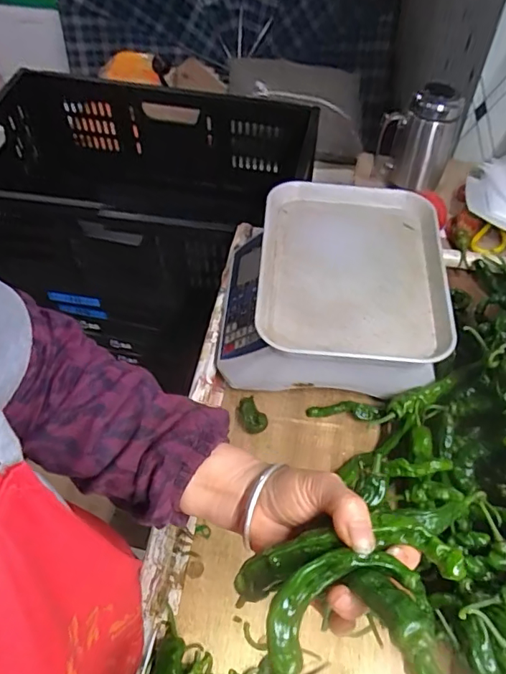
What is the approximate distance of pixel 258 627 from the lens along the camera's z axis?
0.437m

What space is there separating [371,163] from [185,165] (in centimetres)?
47.8

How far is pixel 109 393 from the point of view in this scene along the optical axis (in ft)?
1.187

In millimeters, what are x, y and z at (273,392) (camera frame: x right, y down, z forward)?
(28, 79, 622)

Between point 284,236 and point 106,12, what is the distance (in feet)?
5.481

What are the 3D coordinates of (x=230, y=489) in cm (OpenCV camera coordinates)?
(-1.5, 11.1, 33.6)

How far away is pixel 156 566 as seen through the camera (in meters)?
0.456

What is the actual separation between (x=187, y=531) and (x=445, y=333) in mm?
355

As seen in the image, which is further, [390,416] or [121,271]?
[121,271]

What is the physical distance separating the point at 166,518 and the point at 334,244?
42.3 centimetres

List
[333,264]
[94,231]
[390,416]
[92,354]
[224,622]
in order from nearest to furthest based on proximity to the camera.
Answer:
[92,354] < [224,622] < [390,416] < [333,264] < [94,231]

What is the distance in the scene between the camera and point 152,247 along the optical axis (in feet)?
2.957

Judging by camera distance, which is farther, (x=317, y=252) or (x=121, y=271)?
(x=121, y=271)

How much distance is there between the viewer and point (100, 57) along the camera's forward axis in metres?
1.946

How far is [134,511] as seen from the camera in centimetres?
36.3

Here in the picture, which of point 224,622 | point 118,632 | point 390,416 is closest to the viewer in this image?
point 118,632

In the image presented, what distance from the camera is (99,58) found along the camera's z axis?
6.389ft

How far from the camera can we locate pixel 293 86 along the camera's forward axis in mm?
1377

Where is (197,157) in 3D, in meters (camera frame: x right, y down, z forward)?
(-0.113, -0.366, 1.217)

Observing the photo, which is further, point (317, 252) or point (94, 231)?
point (94, 231)

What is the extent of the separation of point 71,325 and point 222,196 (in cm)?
92.1

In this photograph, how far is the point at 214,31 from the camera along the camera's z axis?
2.007 metres

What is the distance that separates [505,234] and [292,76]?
2.719 ft
